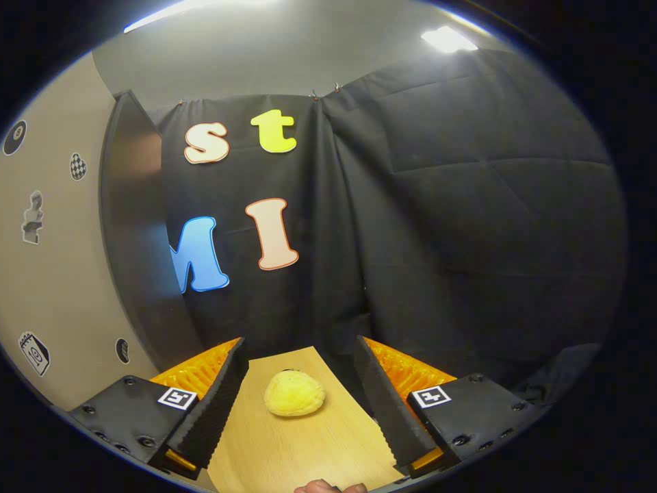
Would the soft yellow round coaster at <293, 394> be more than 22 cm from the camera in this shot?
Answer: yes
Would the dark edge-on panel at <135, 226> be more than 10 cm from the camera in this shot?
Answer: yes
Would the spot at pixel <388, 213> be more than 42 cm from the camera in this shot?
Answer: yes
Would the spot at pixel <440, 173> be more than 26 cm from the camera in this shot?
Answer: yes
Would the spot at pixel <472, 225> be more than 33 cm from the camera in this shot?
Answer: yes
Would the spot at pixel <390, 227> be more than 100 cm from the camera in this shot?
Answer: no
